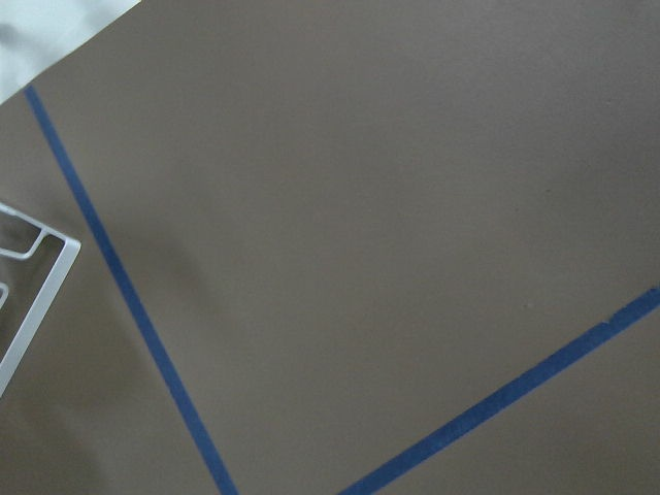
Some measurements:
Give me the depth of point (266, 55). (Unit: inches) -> 14.0 in
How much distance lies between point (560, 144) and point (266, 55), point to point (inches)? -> 8.4 in
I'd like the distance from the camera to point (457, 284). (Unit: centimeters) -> 27.1 cm
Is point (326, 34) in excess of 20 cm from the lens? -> yep
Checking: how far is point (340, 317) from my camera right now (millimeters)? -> 285 mm
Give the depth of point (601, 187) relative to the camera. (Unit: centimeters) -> 26.3 cm
